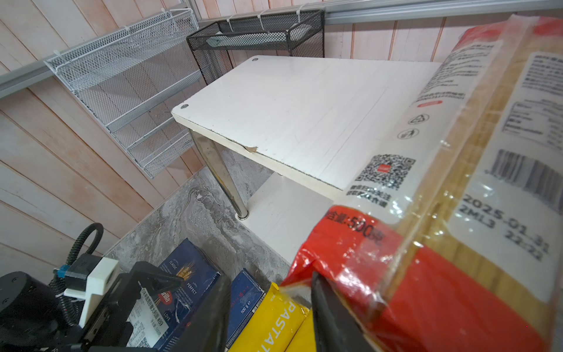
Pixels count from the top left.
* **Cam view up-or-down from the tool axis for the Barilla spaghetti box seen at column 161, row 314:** down
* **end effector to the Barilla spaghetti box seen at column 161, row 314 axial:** 162 mm
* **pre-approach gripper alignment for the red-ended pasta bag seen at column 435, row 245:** right: 63 mm and up: 31 mm
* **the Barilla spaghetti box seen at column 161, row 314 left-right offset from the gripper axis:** left: 212 mm
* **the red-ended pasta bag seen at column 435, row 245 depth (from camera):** 76 mm
